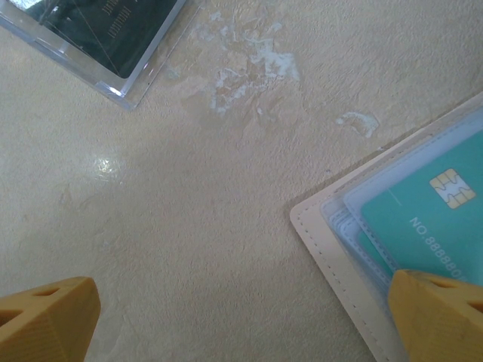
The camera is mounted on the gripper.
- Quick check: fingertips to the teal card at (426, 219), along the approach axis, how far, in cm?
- 1.0 centimeters
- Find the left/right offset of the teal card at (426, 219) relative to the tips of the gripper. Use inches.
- right: 2.3 inches
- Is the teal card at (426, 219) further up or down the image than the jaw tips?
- up
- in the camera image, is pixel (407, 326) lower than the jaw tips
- yes
